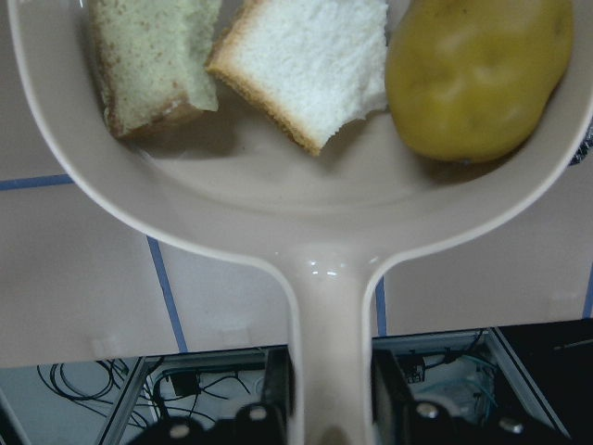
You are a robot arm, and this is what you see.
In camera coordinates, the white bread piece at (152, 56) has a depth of 7.5 in.
